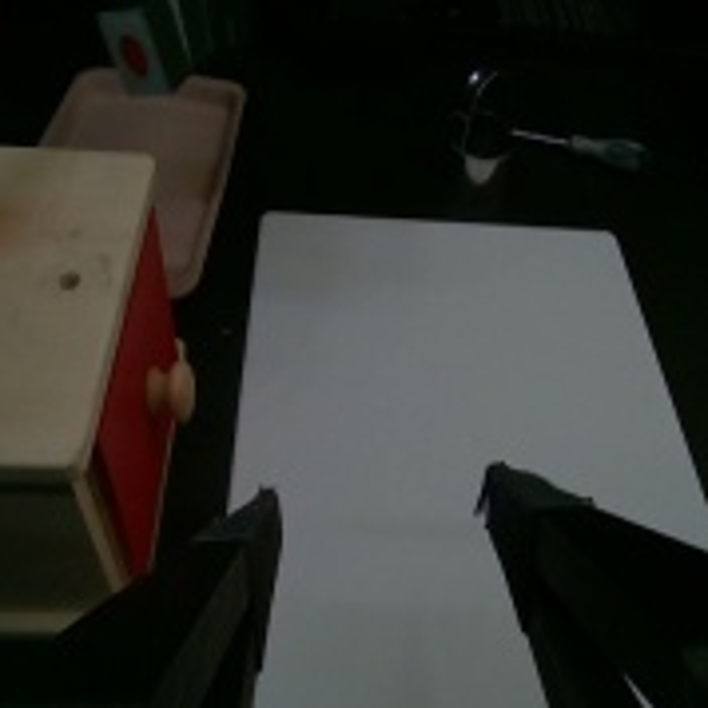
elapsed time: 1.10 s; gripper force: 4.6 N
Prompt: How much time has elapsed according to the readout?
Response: The elapsed time is 1.10 s.

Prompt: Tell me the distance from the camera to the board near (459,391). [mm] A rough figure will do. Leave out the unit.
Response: 354

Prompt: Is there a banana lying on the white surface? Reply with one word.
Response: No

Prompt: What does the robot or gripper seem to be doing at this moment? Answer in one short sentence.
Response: The open gripper is held over a white board with nothing between its jaws, perhaps about to start a task.

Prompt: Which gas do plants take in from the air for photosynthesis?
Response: Carbon dioxide

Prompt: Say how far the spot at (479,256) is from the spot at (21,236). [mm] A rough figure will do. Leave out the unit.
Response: 272

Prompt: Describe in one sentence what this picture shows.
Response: In a dim scene, two dark gripper fingers reach over a white board, with a red-fronted wooden box on the left, a shallow tray behind it and a screwdriver-like tool at the upper right.

